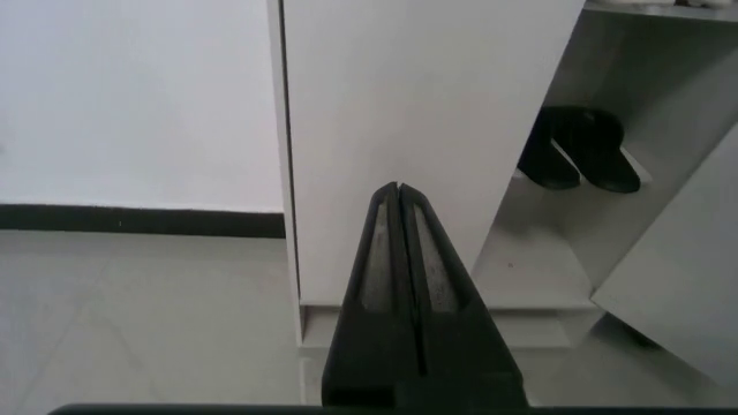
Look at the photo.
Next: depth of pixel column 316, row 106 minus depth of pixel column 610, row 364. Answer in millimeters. -390
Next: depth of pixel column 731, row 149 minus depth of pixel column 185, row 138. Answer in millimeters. -295
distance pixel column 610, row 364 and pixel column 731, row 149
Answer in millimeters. 518
